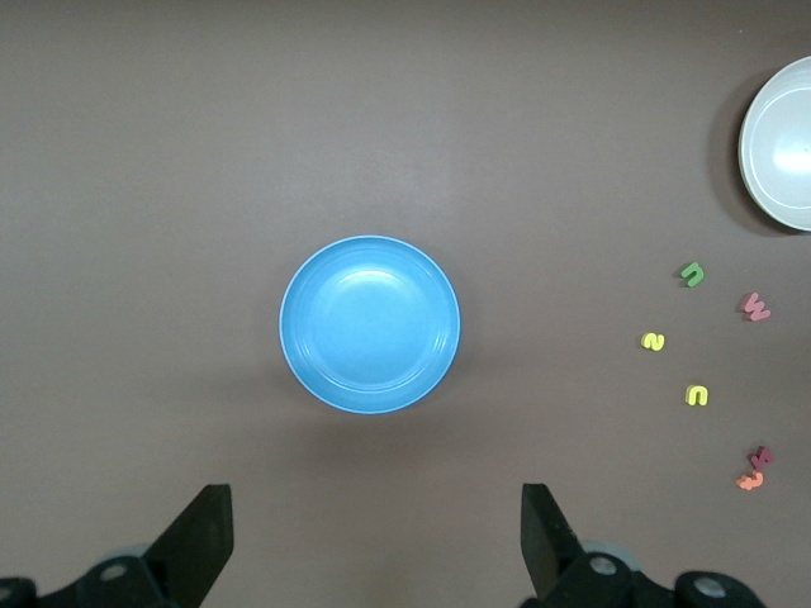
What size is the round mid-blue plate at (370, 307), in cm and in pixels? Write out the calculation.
Real size ≈ 19.6 cm
Edges: (280, 324), (459, 324)
Size in the image = 459 - 280 = 179 px
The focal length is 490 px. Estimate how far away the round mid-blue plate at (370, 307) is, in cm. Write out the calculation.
Distance = focal length · real size / size in the image = 490 · 19.6 / 179 = 53.7 cm
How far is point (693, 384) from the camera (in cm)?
60.1
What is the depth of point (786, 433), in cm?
61.8
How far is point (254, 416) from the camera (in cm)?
56.3
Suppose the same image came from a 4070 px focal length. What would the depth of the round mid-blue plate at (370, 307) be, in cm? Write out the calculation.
Distance = focal length · real size / size in the image = 4070 · 19.6 / 179 = 445.7 cm
